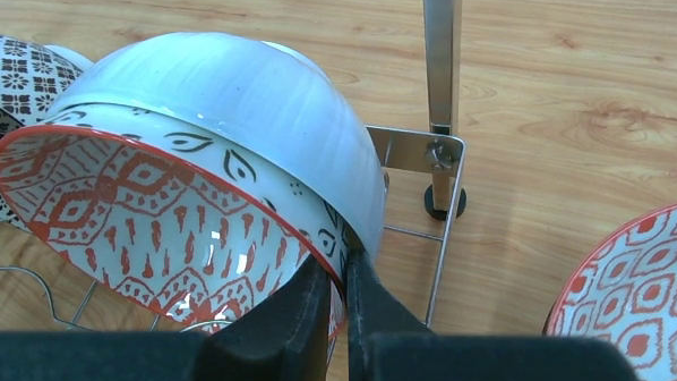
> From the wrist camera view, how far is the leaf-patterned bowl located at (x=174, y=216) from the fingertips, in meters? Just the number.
0.077
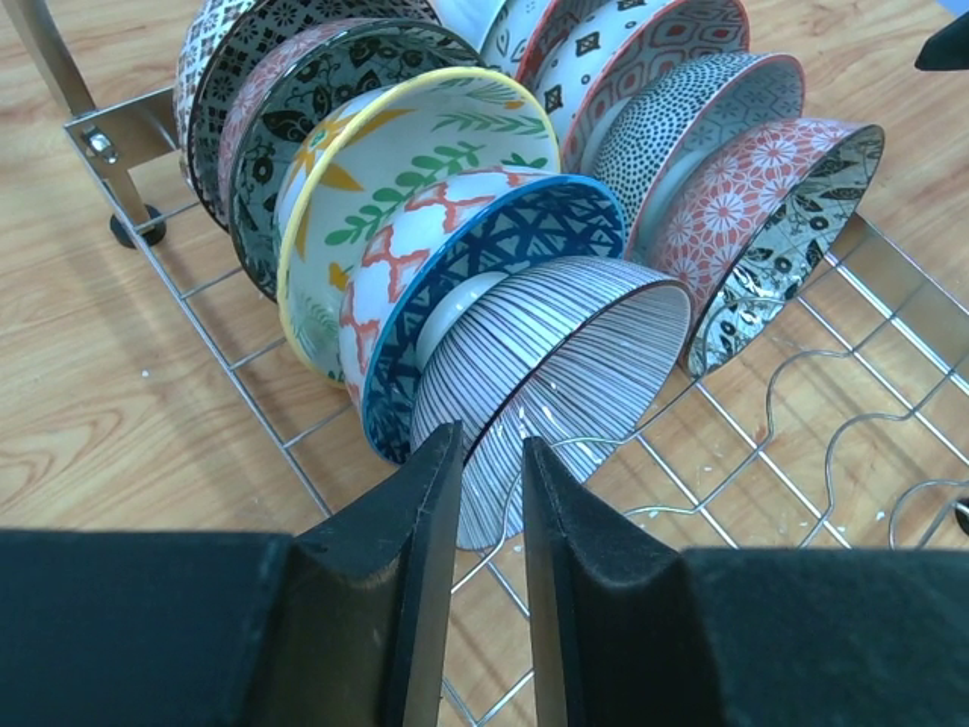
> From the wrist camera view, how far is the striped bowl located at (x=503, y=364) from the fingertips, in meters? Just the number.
0.020
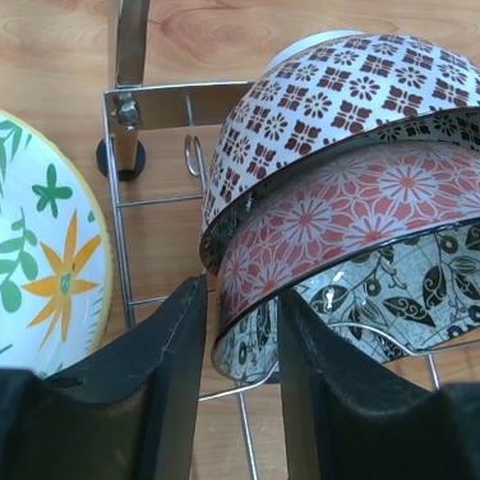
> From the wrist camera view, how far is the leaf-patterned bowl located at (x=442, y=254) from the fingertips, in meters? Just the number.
0.093
